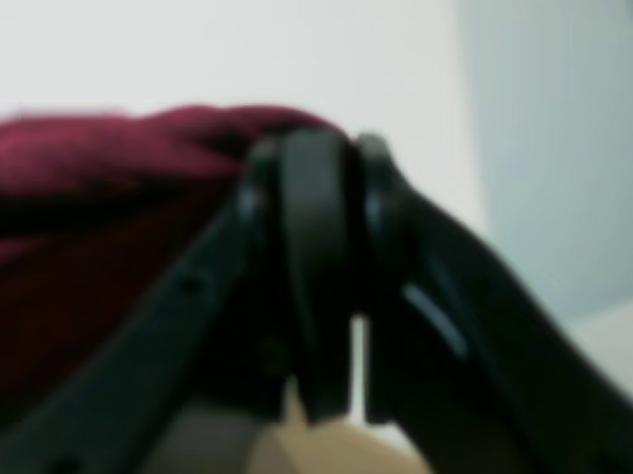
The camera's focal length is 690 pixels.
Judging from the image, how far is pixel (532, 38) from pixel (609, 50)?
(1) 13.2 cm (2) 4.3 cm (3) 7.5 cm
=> (2) 4.3 cm
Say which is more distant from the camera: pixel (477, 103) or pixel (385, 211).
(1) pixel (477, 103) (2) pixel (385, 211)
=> (1) pixel (477, 103)
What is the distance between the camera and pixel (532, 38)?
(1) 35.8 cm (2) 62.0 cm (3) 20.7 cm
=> (1) 35.8 cm
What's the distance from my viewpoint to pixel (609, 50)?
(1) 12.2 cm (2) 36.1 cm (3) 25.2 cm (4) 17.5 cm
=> (2) 36.1 cm
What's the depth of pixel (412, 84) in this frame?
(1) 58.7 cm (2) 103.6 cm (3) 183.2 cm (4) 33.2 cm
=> (4) 33.2 cm
